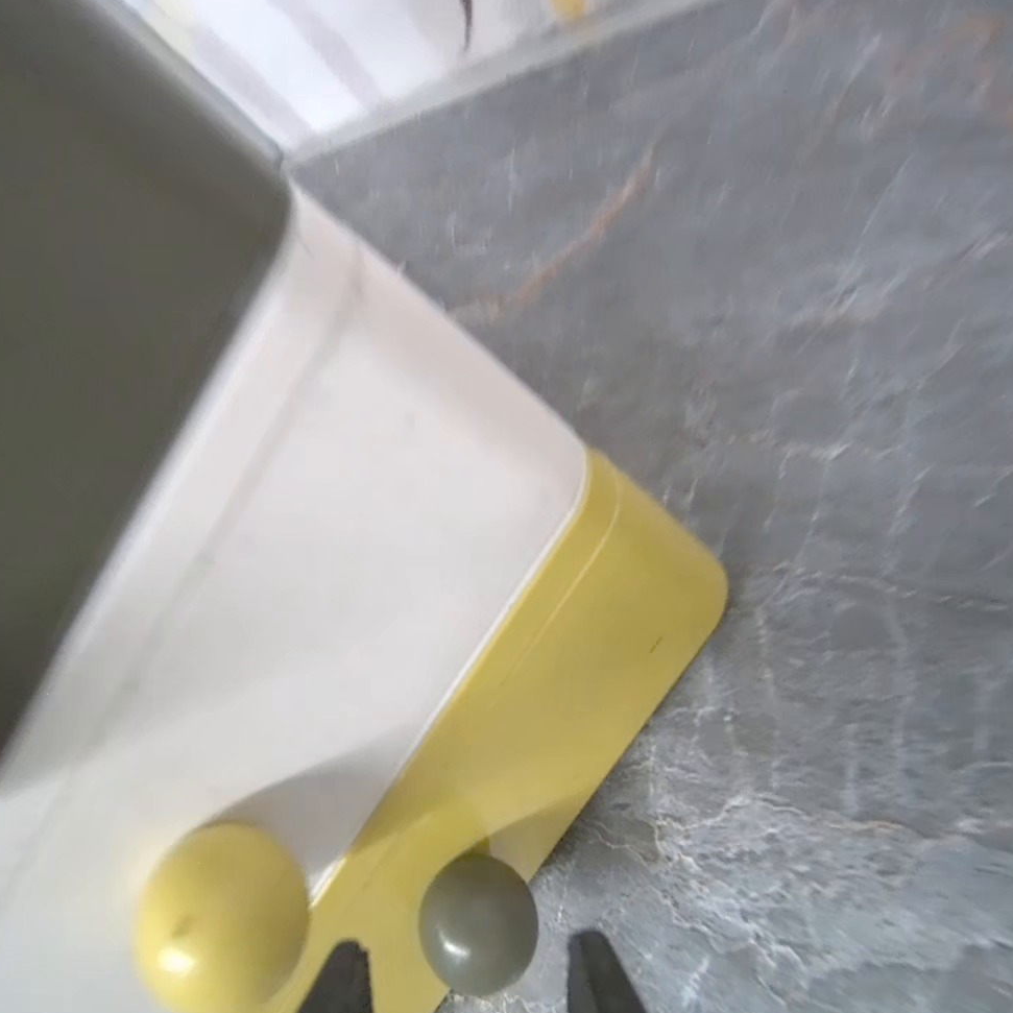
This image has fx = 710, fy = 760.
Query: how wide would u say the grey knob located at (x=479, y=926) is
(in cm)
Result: 2.7
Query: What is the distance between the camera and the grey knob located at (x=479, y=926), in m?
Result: 0.155
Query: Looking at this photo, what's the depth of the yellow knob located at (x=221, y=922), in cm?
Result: 10.7
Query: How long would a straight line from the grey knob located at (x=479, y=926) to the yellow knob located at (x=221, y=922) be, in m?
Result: 0.067
